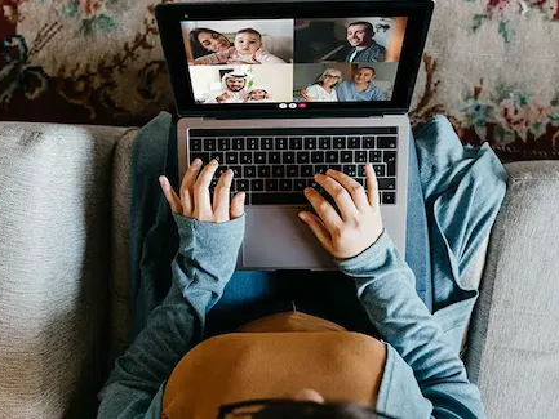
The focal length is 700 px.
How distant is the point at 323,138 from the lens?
95 centimetres

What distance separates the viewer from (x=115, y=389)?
0.92m

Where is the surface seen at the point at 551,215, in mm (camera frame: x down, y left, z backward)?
(9, -392, -998)

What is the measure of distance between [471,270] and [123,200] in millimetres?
537

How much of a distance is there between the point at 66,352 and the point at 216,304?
0.23 metres

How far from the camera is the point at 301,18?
2.85 ft

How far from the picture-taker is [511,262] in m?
1.02

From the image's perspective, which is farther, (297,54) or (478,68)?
(478,68)

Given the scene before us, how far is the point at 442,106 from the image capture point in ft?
4.14

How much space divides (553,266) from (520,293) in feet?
0.20

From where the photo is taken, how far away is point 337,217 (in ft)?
2.97

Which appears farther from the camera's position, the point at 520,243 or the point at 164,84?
the point at 164,84

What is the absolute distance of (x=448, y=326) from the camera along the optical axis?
3.37 feet

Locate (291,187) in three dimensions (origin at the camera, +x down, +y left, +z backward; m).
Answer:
(-0.03, -0.02, -0.97)

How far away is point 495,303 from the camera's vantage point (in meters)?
1.04

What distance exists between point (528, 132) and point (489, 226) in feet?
1.05

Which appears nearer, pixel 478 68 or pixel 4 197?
pixel 4 197

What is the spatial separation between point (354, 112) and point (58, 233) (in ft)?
1.48

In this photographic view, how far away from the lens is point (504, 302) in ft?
3.40

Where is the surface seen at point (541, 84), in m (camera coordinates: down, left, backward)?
(-0.22, -0.47, -1.24)

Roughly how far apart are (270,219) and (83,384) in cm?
38
